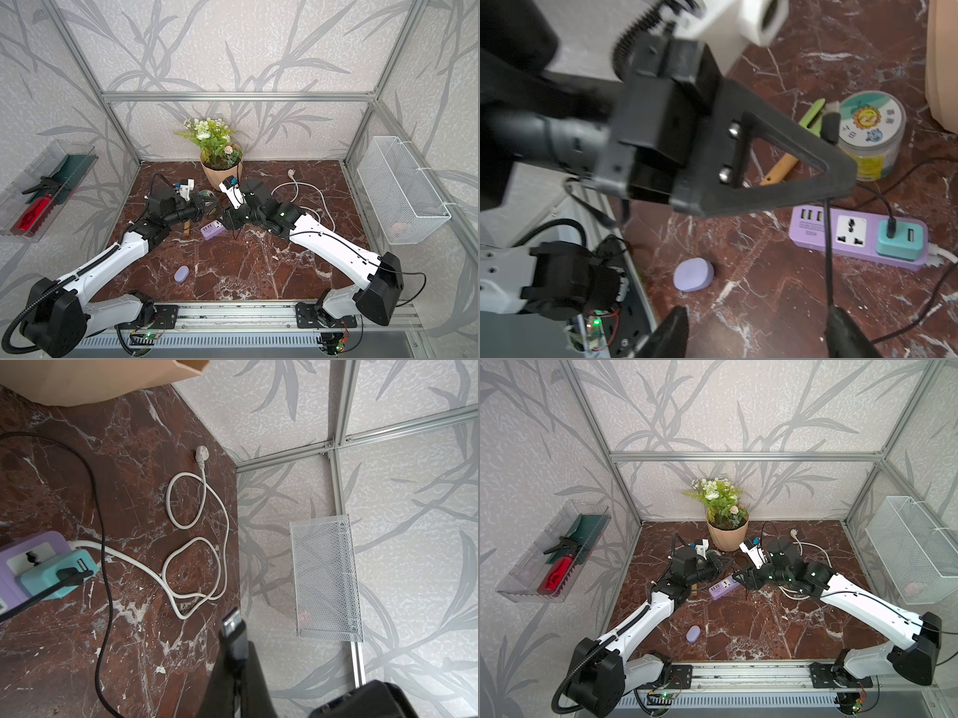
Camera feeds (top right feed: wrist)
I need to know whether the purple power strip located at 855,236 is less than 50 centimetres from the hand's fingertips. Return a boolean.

True

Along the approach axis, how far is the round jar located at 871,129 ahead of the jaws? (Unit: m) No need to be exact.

0.23 metres

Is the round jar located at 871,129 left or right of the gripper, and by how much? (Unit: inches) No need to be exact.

5 inches to the right

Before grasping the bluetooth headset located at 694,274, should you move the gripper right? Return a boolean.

False

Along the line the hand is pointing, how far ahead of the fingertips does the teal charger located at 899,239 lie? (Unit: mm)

139 millimetres

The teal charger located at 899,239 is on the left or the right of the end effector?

Right

